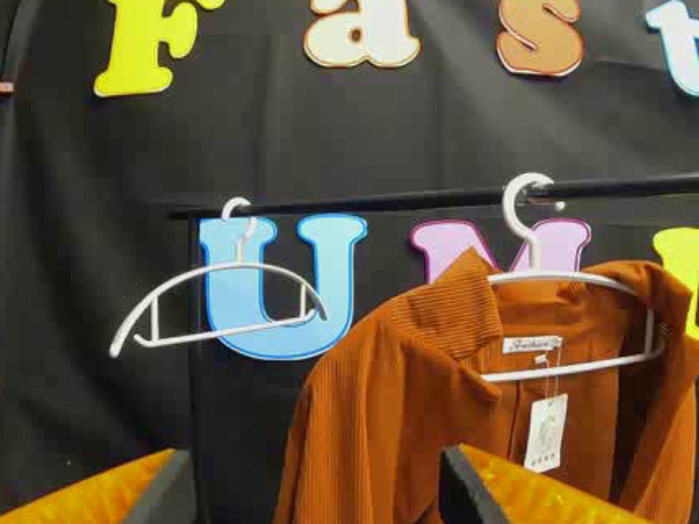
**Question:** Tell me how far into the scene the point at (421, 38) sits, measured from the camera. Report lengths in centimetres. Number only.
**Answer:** 99.4

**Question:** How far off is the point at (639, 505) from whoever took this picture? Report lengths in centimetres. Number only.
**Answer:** 37.4

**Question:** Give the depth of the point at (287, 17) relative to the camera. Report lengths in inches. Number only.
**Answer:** 38.7

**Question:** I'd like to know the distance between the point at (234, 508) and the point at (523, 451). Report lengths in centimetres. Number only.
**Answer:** 74.4

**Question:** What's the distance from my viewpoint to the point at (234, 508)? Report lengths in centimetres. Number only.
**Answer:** 96.6

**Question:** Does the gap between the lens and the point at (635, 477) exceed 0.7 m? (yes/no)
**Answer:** No

